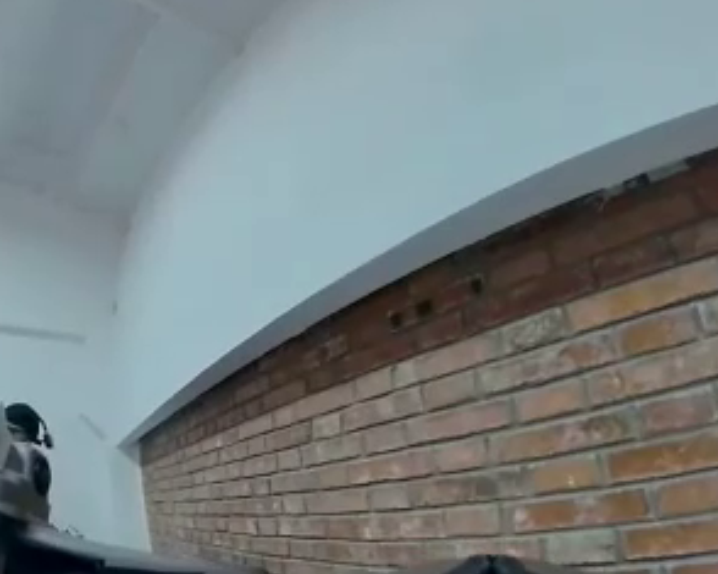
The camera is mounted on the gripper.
- Compare the spot at pixel [455, 252] with the spot at pixel [694, 563]: which one is closer to the camera?
- The spot at pixel [694, 563]
- Quick one: depth of the spot at pixel [191, 355]? Roughly is fine. Say it as you would aloud.
- Forty-eight inches
- Give the depth of the spot at pixel [528, 536] relative to the camera. Roughly is fine. Say it as you would aloud.
- Seventeen inches
- Need depth of the spot at pixel [531, 282] from the camera. Roughly is fine. Say it as you would aloud.
- Twenty-two inches
- The spot at pixel [242, 345] is how far from the camera? Roughly is fine. Say it as you would aloud.
- Thirty-eight inches
- Please tell me the depth of the spot at pixel [655, 111] as seen from the camera. Roughly is fine. Say it as you would aloud.
- Fourteen inches
- what's the real distance the spot at pixel [694, 563] to the spot at pixel [242, 345]
Roughly is fine. Say it as you would aloud.
- Forty-one inches
- What's the as-the-crow-flies distance from the spot at pixel [655, 111] to the spot at pixel [528, 536]? Roughly is fine. Say it as you would aloud.
- Twenty-five inches
